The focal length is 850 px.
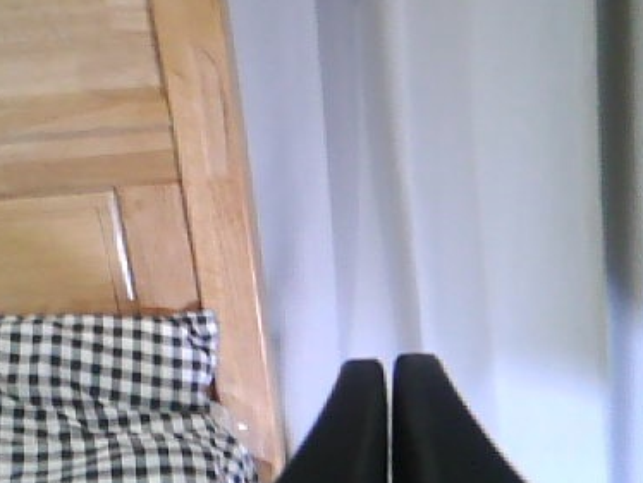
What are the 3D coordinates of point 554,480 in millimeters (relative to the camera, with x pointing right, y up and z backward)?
(289, -296, -1060)

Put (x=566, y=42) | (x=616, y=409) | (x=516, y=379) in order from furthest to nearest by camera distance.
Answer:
(x=616, y=409)
(x=516, y=379)
(x=566, y=42)

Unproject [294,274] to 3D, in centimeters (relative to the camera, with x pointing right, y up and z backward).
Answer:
(-3.0, -3.8, -100.3)

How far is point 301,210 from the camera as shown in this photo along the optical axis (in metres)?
0.987

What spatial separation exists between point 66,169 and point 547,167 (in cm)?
51.0

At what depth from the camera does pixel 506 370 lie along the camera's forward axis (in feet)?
3.341

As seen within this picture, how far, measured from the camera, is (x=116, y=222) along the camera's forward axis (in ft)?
2.855

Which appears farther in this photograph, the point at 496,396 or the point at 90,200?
the point at 496,396

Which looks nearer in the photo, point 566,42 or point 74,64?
point 74,64

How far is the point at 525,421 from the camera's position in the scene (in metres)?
1.038

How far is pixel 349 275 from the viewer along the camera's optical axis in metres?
1.003

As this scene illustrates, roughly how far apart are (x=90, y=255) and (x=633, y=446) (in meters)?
0.782

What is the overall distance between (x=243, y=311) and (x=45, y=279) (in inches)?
7.88

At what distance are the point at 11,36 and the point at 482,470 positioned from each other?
2.642 ft

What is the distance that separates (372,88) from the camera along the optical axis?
906mm

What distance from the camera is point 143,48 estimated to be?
0.806 meters

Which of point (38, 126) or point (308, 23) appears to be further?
point (308, 23)

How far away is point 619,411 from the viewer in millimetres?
1157

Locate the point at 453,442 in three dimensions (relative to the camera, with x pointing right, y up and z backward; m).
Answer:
(0.014, -0.022, -0.093)

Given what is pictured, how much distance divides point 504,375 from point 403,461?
953 mm

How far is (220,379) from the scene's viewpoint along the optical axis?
3.038ft

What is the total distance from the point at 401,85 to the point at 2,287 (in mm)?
453

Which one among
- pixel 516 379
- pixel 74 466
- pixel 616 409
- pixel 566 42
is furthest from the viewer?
pixel 616 409
